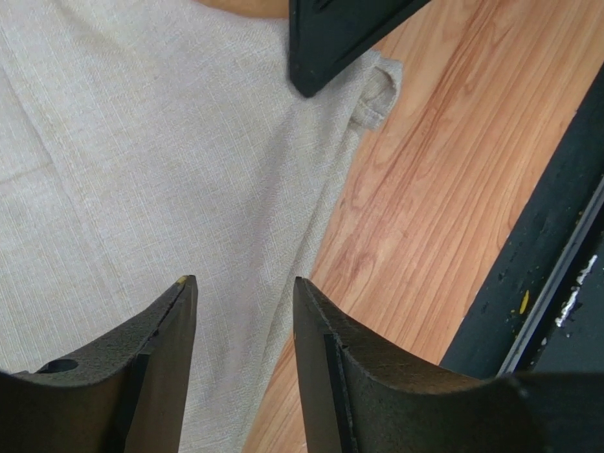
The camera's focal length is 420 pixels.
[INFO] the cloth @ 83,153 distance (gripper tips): 12 centimeters
